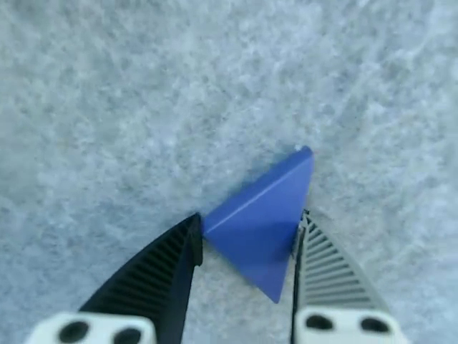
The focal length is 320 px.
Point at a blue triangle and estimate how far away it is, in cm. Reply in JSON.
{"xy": [252, 228], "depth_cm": 10.8}
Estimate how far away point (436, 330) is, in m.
0.169
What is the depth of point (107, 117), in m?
0.093
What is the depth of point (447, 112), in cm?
10.5
